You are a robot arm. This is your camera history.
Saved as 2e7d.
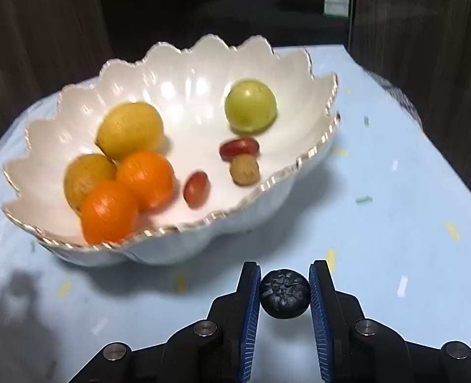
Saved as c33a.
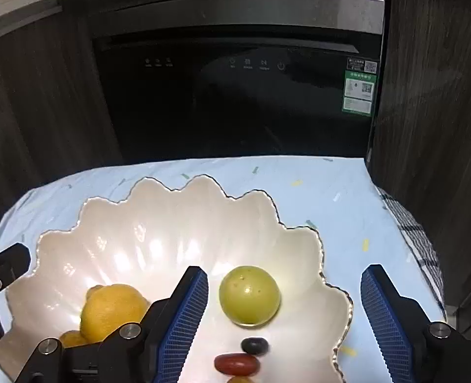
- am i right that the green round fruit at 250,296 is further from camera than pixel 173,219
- No
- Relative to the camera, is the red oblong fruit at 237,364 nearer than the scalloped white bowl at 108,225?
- Yes
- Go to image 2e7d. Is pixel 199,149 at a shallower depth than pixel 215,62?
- Yes
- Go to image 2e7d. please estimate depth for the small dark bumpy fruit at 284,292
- 0.108 m from the camera.
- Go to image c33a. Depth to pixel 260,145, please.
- 0.538 m from the camera.
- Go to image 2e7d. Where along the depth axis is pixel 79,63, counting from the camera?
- That's 0.654 m.
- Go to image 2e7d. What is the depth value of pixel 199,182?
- 0.222 m from the camera.
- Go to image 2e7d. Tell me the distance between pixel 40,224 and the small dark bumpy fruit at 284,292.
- It's about 0.172 m.
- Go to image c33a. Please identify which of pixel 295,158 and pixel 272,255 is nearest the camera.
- pixel 272,255
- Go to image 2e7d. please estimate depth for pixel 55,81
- About 0.607 m from the camera.
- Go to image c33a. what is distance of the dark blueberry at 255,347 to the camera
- Its depth is about 0.204 m.
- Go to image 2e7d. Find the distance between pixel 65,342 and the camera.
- Estimated at 0.161 m.
